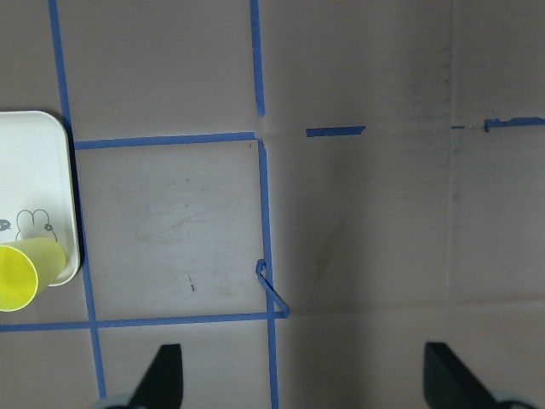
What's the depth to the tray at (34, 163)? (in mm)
492

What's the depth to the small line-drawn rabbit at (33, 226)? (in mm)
505

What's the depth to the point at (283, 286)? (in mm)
525

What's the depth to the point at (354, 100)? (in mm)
486

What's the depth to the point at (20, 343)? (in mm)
535

